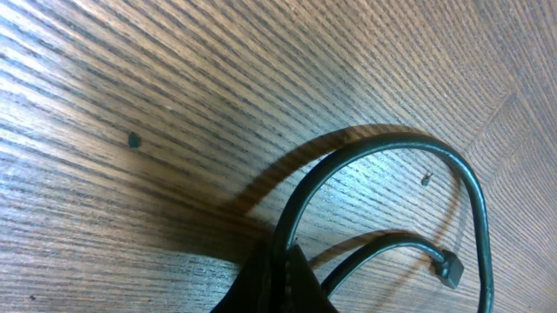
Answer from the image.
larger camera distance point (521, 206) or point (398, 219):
Point (521, 206).
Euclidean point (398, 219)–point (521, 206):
116 mm.
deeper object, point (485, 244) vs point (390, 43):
Point (485, 244).
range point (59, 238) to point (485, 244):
195 mm.
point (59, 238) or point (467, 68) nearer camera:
Point (59, 238).
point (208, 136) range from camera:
73 mm.
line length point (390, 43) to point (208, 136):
61 mm.
